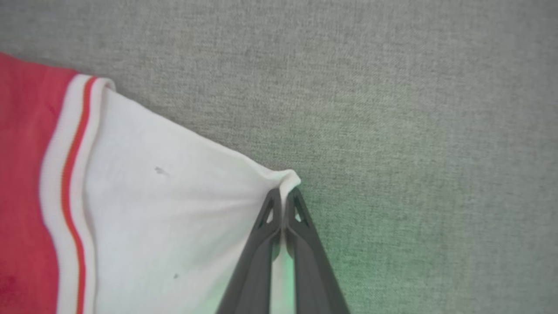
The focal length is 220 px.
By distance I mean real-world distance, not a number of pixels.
How far apart, point to point, are pixel (202, 179) and pixel (426, 264)? No need to be exact. Write numbers in words.
=> eleven centimetres
Give me the range from the camera to pixel (69, 74). No need to be exact. Write numbers in words.
=> nine centimetres
Tell me how far into the scene pixel (202, 179) sits, measured from the camera. No need to be exact. Write numbers in words.
=> nine centimetres
From the camera, how far is pixel (204, 63)? No need to be exact. Write numbers in words.
=> ten centimetres
What's the depth to pixel (217, 226)? No need to be exact. Write numbers in words.
=> nine centimetres
